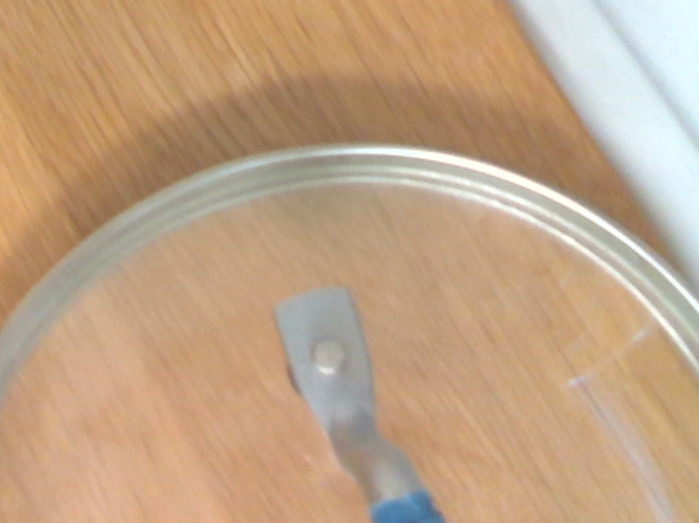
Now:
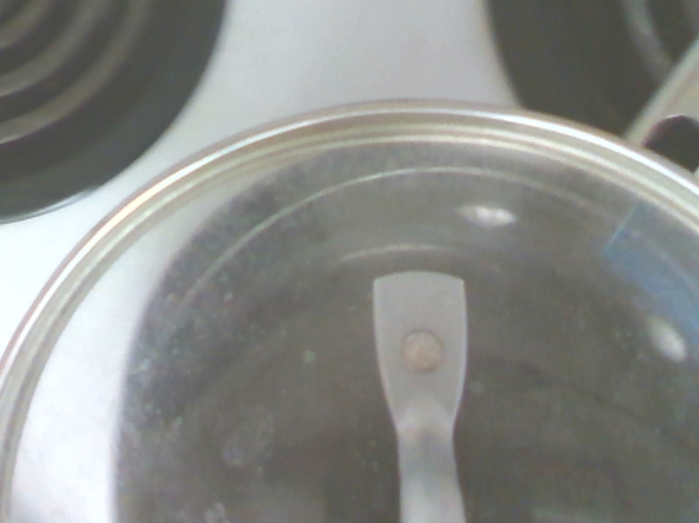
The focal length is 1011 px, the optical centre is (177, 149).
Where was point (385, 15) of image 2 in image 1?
out of view
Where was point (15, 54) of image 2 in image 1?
out of view
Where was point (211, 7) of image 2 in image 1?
out of view
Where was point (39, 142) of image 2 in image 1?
out of view
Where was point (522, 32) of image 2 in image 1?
out of view
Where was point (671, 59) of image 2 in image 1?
out of view
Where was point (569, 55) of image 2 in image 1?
out of view
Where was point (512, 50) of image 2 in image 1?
out of view
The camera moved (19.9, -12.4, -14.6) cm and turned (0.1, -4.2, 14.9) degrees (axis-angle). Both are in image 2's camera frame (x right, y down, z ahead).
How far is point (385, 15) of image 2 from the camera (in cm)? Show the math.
Same point in image 1: out of view, so can't triangulate
Estimated depth: about 36.8 cm
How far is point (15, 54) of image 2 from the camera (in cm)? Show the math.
Same point in image 1: out of view, so can't triangulate
Estimated depth: about 37.2 cm
